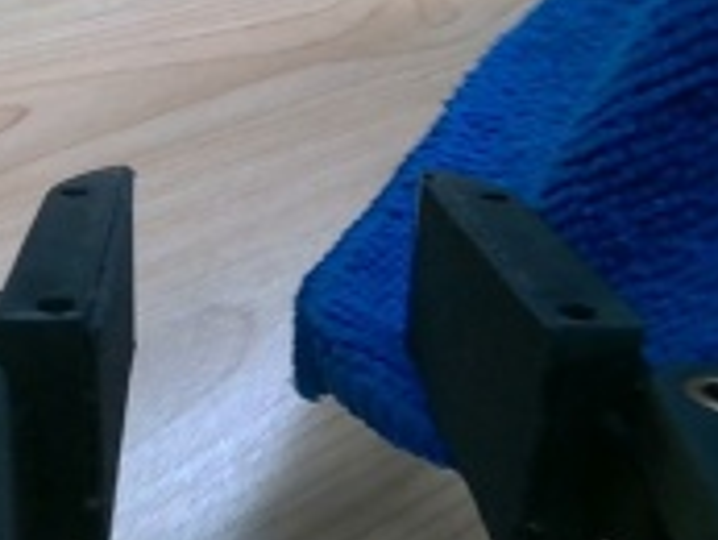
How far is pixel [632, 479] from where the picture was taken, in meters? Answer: 0.080
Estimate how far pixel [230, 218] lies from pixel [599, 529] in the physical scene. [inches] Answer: 4.1
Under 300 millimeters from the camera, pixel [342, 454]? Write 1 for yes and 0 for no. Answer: 1
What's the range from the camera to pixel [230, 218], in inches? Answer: 6.8
